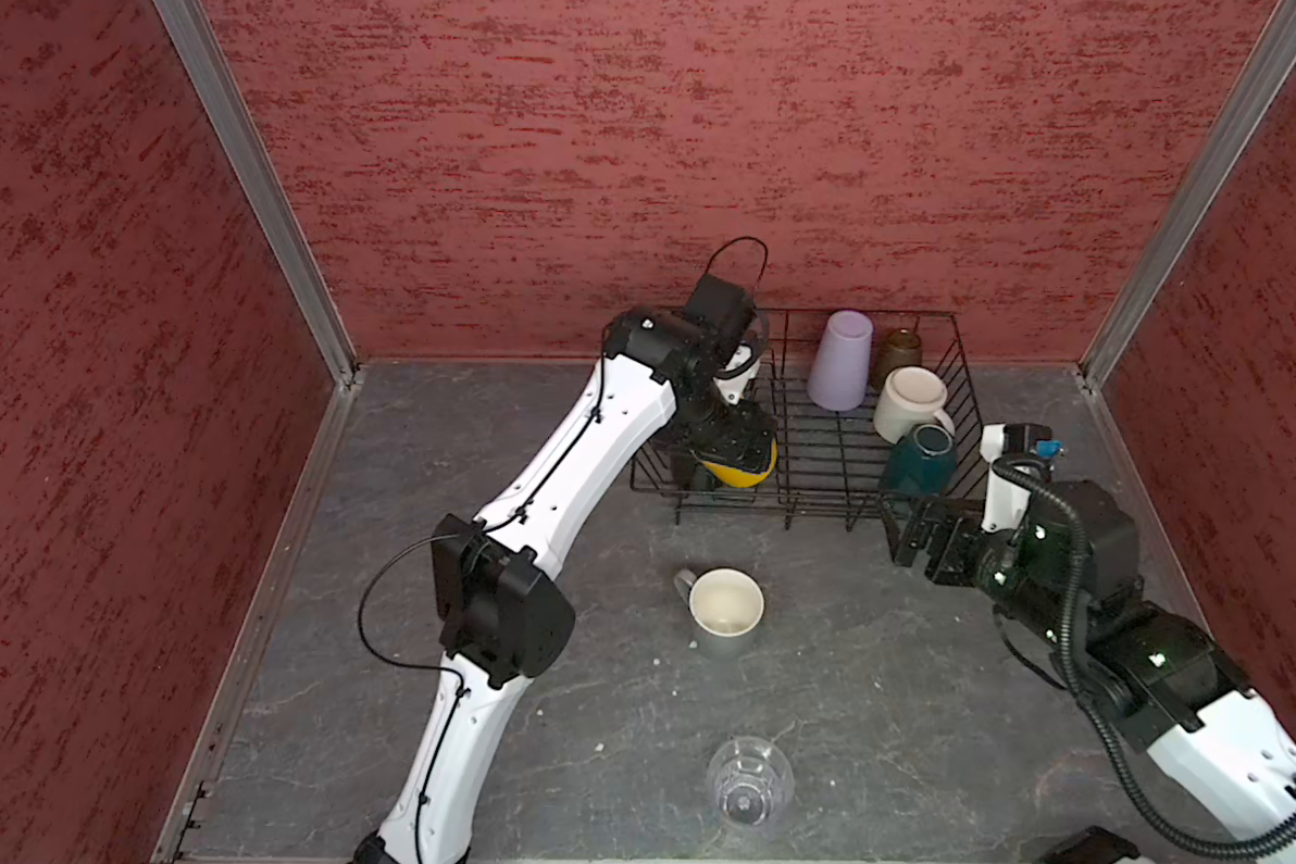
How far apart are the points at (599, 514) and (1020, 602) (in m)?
0.596
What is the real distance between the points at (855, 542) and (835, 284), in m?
0.381
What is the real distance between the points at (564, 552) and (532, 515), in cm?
4.3
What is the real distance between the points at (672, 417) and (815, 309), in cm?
58.2
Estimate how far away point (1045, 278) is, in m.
1.155
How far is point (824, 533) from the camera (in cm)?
105.0
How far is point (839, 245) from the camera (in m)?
1.100
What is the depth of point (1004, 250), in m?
1.111
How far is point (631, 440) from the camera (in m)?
0.623
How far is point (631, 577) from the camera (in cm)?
100.6
